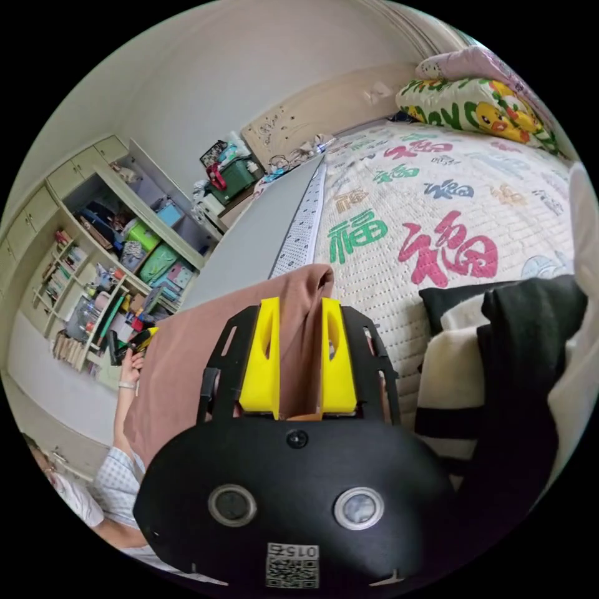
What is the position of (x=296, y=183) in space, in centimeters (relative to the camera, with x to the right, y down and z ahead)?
(-1.7, -53.0, 68.3)

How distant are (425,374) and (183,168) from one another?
2.819 metres

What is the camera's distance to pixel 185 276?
7.243 ft

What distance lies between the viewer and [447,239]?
15.6 centimetres

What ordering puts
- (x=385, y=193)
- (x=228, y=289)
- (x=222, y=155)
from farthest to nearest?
(x=222, y=155)
(x=228, y=289)
(x=385, y=193)

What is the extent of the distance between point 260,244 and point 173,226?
2.502 m

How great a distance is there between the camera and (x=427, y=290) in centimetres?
13.0

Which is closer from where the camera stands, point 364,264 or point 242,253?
point 364,264

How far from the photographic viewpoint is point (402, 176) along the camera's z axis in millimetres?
278

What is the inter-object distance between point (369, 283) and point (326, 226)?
0.591 feet

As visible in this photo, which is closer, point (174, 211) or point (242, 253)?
point (242, 253)

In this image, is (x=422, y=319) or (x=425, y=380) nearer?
(x=425, y=380)

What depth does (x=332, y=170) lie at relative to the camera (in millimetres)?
544

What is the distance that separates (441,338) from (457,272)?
11.8cm

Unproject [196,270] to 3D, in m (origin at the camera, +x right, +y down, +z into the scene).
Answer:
(-1.501, -0.479, 2.302)

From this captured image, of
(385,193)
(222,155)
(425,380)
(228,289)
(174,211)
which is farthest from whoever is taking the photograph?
(174,211)

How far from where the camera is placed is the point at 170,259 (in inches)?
76.92

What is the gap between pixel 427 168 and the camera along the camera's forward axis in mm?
250

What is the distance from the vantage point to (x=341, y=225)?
0.292m

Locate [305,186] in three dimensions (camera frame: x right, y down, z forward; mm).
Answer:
(20, -426, 563)

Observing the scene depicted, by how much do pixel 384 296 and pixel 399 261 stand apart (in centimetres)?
5.0

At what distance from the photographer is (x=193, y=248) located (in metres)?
2.232

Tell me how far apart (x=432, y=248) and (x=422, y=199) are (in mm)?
118
